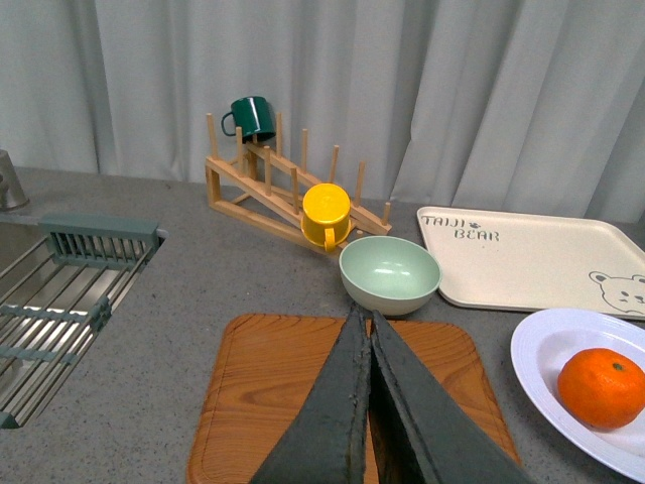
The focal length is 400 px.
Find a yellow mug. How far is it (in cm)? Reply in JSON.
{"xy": [327, 214], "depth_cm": 56.0}
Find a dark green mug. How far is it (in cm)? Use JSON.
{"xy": [250, 117], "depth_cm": 70.5}
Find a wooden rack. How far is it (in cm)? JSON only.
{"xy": [265, 189], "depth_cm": 66.8}
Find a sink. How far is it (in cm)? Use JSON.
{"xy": [59, 303], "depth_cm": 61.2}
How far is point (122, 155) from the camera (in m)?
0.794
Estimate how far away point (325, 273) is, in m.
0.602
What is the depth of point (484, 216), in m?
0.779
